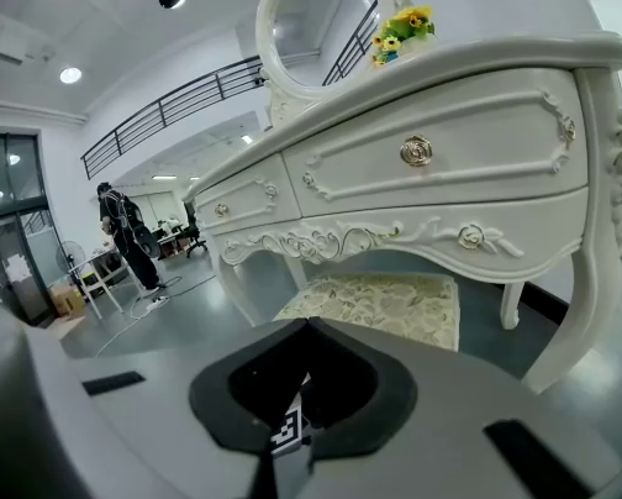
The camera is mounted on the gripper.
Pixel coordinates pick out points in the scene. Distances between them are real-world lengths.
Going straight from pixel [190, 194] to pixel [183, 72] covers 5005 mm.
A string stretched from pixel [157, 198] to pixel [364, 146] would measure 6601 mm.
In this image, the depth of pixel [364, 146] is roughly 200 mm.
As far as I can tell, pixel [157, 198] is 4591 mm from the camera.
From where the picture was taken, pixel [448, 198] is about 166 mm away.
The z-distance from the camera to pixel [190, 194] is 467 mm.
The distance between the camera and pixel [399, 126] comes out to 161 mm.
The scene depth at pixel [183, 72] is 2603 mm.
